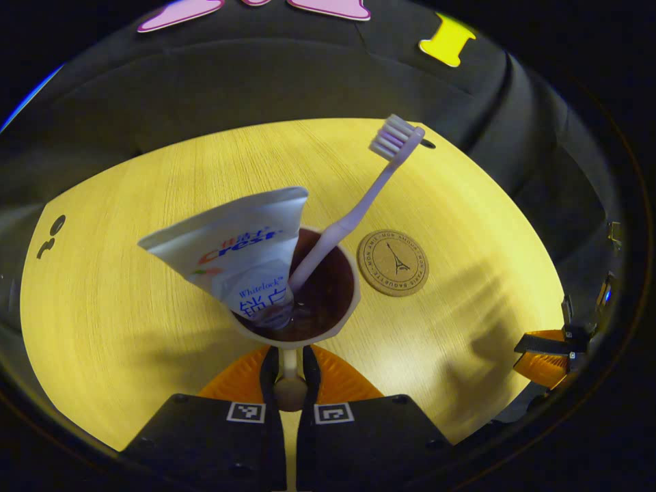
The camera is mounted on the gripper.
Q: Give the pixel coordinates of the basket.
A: not visible
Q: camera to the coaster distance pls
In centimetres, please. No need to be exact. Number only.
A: 26
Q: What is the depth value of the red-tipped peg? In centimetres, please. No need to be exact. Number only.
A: not in this picture
